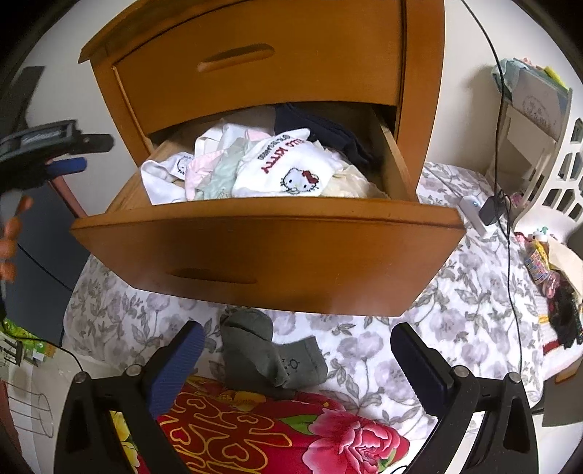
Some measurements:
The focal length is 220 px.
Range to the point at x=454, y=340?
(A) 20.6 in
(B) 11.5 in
B
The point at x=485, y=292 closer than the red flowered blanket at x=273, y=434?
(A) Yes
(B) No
B
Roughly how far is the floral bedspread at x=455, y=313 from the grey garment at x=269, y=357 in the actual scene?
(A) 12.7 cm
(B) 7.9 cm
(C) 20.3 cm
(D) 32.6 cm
D
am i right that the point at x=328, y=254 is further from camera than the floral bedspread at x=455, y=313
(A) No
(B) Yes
A
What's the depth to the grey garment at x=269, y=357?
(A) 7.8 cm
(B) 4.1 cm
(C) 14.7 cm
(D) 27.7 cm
D
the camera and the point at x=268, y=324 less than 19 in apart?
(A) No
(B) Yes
B
